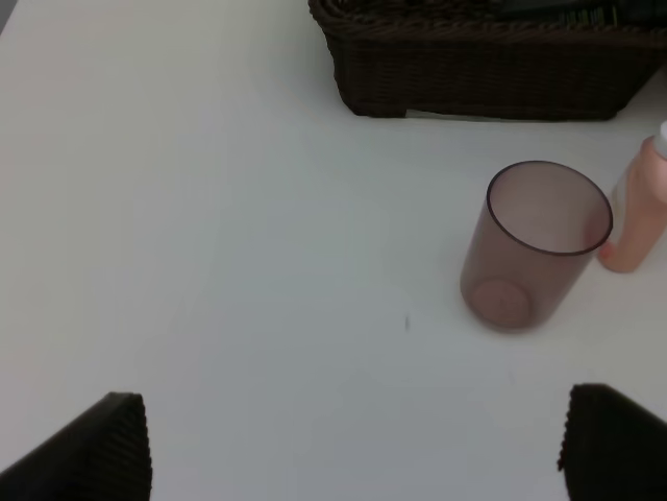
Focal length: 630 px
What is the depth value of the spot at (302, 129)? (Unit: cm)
55.3
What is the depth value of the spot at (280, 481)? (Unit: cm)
36.7
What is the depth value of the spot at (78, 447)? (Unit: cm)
9.4
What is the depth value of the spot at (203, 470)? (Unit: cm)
36.9
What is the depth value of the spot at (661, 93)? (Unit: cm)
59.6
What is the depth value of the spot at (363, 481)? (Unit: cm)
36.9
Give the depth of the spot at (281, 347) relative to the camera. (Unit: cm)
42.1
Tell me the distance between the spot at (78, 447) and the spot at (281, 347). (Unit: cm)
33.0
